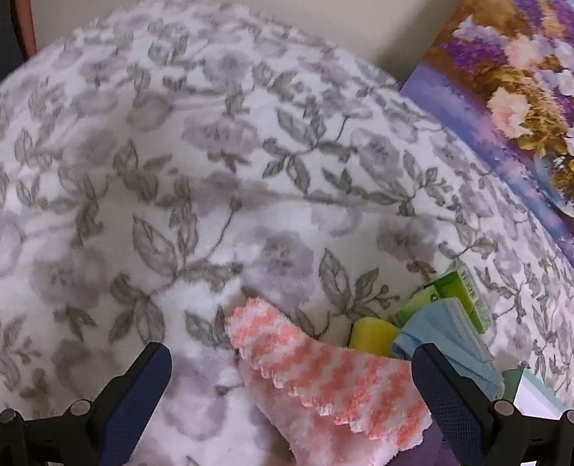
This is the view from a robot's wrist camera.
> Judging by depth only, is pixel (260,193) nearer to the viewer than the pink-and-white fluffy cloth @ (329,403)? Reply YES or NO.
NO.
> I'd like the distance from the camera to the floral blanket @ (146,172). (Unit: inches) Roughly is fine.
Around 9 in.
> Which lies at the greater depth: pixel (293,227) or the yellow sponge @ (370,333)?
Pixel (293,227).
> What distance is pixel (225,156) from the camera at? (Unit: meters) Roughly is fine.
Around 0.26 m.
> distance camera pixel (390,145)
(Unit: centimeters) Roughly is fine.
Around 33 cm.
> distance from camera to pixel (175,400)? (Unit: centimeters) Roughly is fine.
Around 17 cm.
